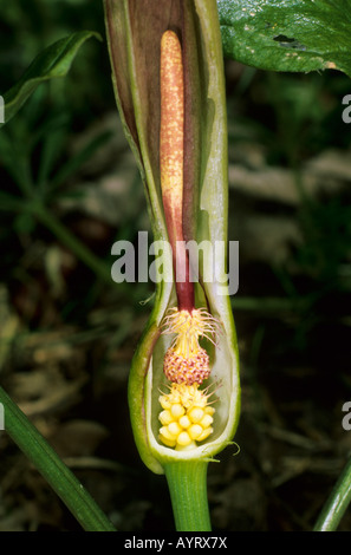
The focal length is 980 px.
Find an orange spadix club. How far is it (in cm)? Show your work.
Position in the image: (183, 318)
Opposite edges: (169, 31), (190, 445)
Span in pixels = √((190 − 169)² + (445 − 31)²) = 415 px
Real span ≈ 10.5 cm
Depth = focal length × real span ÷ span in pixels = 980 × 10.5 ÷ 415 = 24.8 cm
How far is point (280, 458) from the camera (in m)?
0.346
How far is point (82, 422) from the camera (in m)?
0.369
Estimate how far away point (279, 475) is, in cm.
33.8
